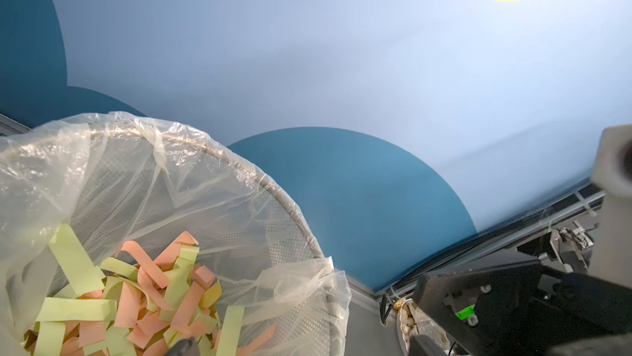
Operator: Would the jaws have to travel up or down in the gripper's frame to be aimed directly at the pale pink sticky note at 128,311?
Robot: For pointing at the pale pink sticky note at 128,311, the required vertical shift in gripper coordinates is down.
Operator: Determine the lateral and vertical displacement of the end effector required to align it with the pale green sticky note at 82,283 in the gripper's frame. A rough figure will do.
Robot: The in-plane displacement from the gripper axis to the pale green sticky note at 82,283 amounts to 8 inches left and 3 inches down.
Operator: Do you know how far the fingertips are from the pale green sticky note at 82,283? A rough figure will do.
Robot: The gap from the gripper tips to the pale green sticky note at 82,283 is around 10 inches.
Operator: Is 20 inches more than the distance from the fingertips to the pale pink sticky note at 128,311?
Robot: Yes.
